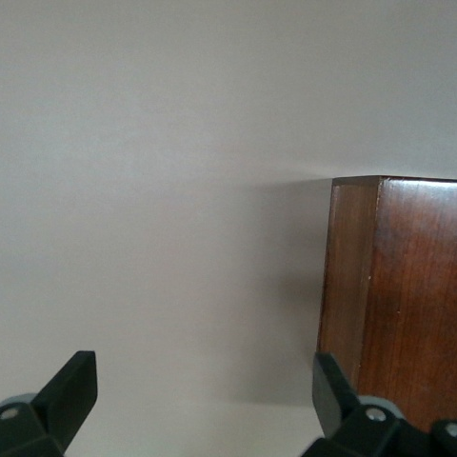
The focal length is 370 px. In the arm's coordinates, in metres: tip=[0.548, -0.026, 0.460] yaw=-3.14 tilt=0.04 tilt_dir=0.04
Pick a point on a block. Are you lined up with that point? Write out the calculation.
Block: pixel (425, 321)
Going straight down, the gripper lands at: (233, 244)
Offset right in the picture ≈ 0.223 m
Offset up in the picture ≈ -0.063 m
Picture right, in the arm's axes = (cos(yaw), sin(yaw)) = (cos(-3.14), sin(-3.14)) = (-1.000, -0.002)
Picture up, in the arm's axes = (-sin(yaw), cos(yaw)) = (0.002, -1.000)
Move = offset right × picture right + offset up × picture up = 0.223 × (-1.000, -0.002) + (-0.063) × (0.002, -1.000) = (-0.223, 0.063) m
Goal = tip + move = (0.548, -0.026) + (-0.223, 0.063) = (0.325, 0.037) m
Distance to move = √((-0.223)² + 0.063²) = 0.232 m
Lined up (within 0.02 m)? 0.232 ≥ 0.02, so no
